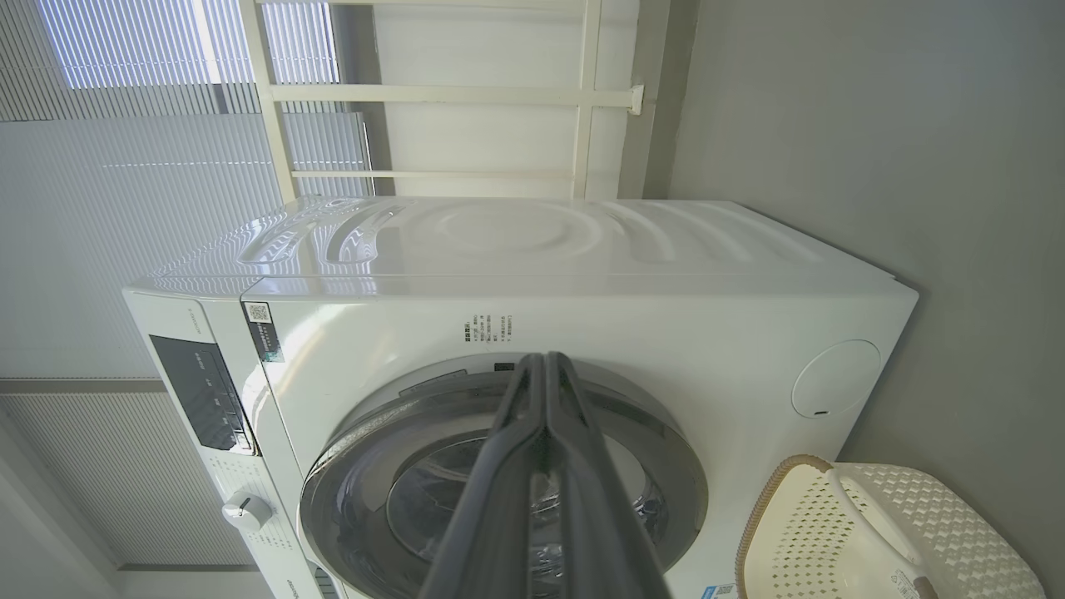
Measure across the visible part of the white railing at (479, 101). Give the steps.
Actual size ≈ 88.7 cm
Opposite edges: (260, 101), (641, 101)
Apparent size = 641 - 260 = 381 px
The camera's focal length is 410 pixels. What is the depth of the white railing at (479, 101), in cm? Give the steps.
Depth = focal length * actual size / apparent size = 410 * 88.7 / 381 = 95.5 cm
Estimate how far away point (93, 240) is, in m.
1.17
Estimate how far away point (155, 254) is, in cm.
120.2
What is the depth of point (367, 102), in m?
1.01
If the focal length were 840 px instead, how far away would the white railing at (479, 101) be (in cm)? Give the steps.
Depth = focal length * actual size / apparent size = 840 * 88.7 / 381 = 195.6 cm
